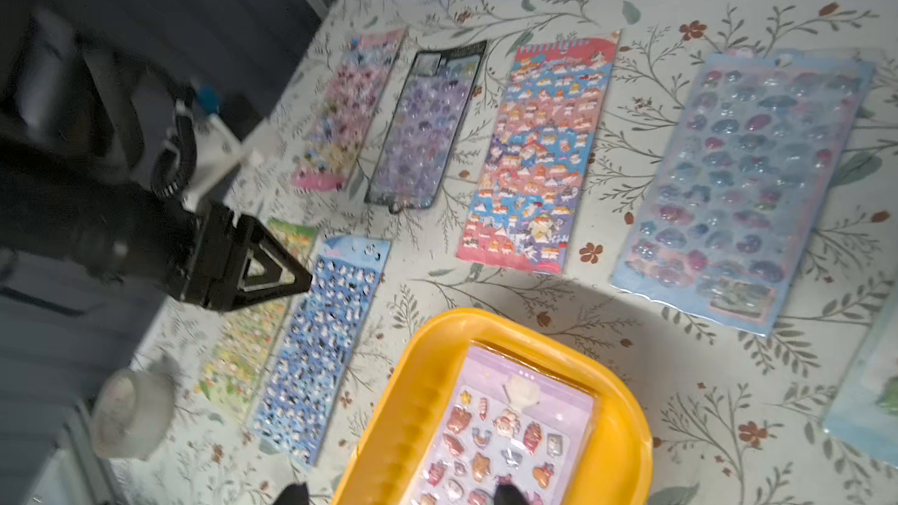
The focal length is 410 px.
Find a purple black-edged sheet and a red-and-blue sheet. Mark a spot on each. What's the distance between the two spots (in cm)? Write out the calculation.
Purple black-edged sheet: pixel (426, 126), depth: about 45.6 cm
Red-and-blue sheet: pixel (535, 151), depth: about 37.8 cm
Gap in the image plane: about 10.6 cm
Depth gap = 45.6 - 37.8 = 7.8 cm
Distance = sqrt(gap in the image plane^2 + depth gap^2) = sqrt(10.6^2 + 7.8^2) = 13.2 cm
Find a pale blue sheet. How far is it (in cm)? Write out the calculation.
Location: (739, 184)
Edge pixels: (688, 313), (795, 50)
Size in pixels = sqrt((795 - 688)^2 + (313 - 50)^2) = 284 px
Actual size: about 19.5 cm
Depth = focal length * actual size / size in pixels = 410 * 19.5 / 284 = 28.2 cm
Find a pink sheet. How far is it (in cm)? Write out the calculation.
Location: (349, 106)
Edge pixels: (315, 192), (375, 33)
Size in pixels = sqrt((375 - 315)^2 + (192 - 33)^2) = 170 px
Actual size: about 22.0 cm
Depth = focal length * actual size / size in pixels = 410 * 22.0 / 170 = 53.1 cm
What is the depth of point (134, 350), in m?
0.67
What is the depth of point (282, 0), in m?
0.66
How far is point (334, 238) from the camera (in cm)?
47.5
